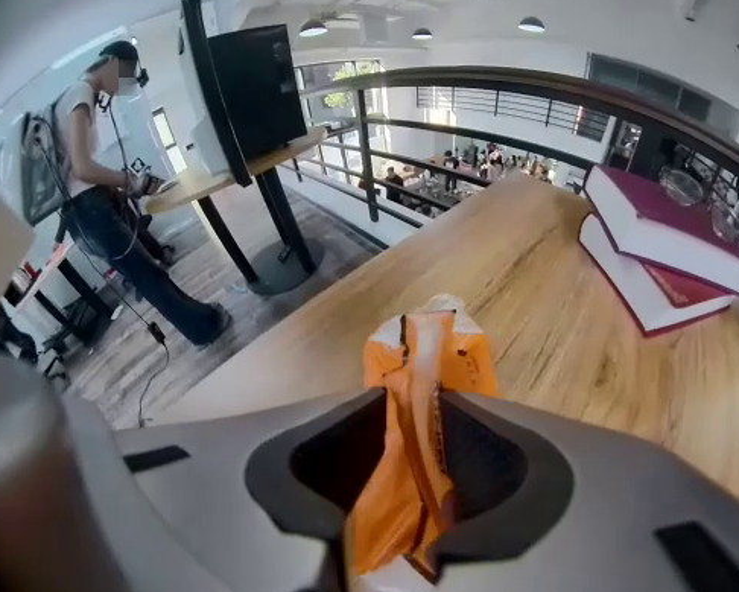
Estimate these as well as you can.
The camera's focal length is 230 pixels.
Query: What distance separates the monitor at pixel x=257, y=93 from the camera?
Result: 65.3 centimeters
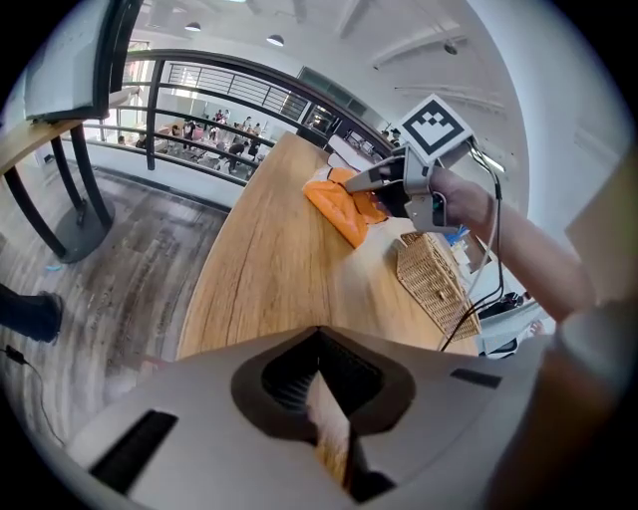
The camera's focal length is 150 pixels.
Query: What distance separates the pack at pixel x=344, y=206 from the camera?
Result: 25.8 centimeters
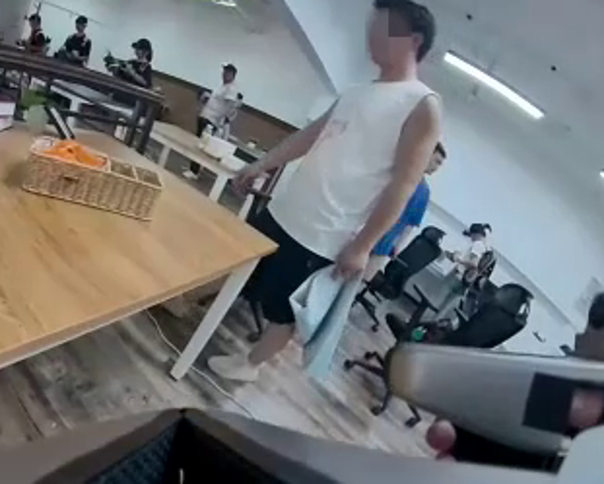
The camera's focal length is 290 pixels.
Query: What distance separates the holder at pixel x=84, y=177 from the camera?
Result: 48.0 centimeters
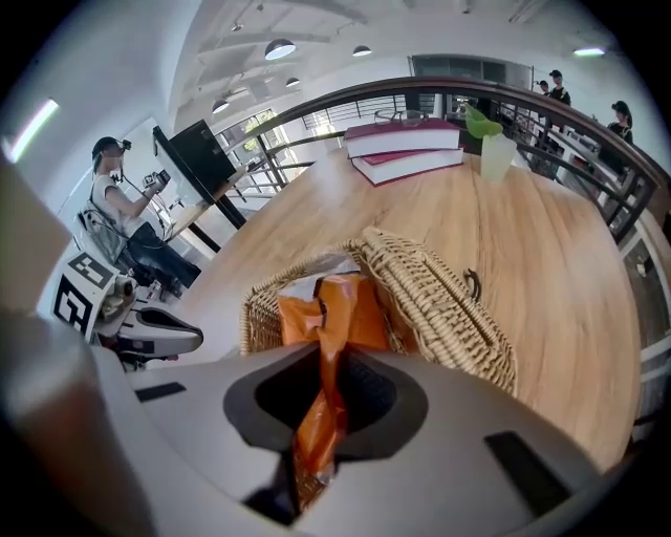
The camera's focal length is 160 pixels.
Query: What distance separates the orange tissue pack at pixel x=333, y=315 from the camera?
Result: 10.5 centimeters
